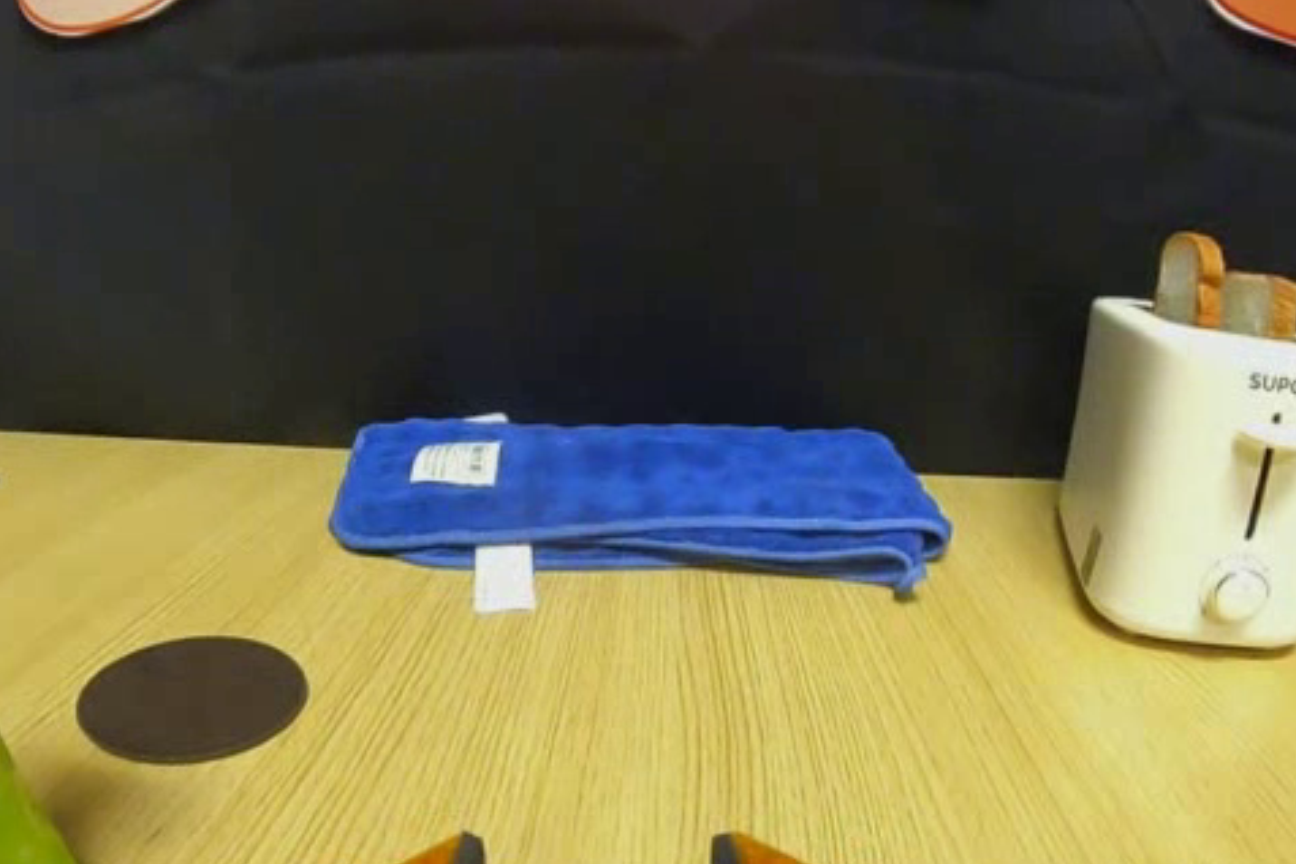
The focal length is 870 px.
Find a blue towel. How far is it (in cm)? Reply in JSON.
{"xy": [620, 495], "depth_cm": 53.7}
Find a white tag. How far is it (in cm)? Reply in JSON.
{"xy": [452, 463], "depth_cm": 59.4}
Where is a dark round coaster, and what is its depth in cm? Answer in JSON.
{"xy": [199, 694], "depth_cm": 33.6}
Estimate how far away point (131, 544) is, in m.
0.502
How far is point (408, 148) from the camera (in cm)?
58.6
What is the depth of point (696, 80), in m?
0.537
